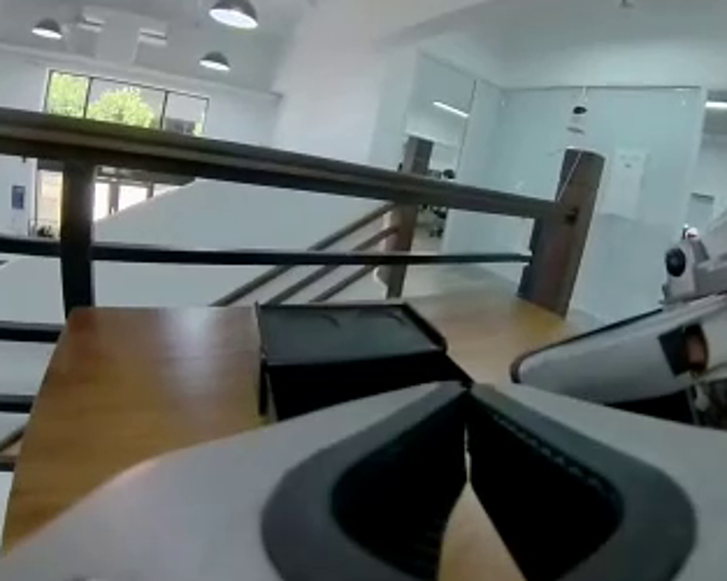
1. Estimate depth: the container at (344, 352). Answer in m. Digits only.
0.456
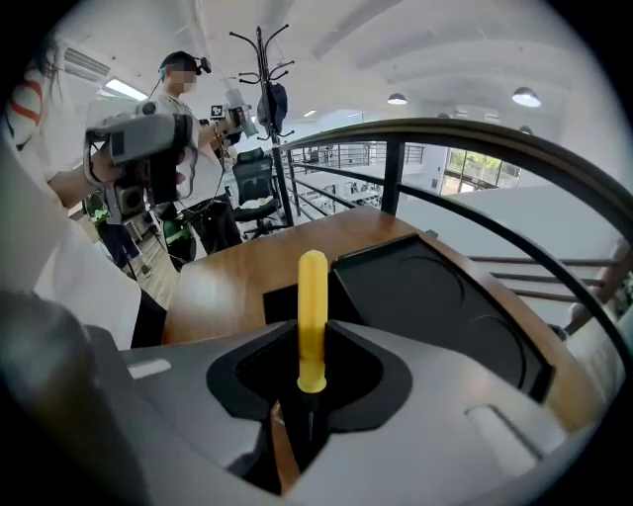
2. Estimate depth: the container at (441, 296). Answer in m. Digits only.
0.130
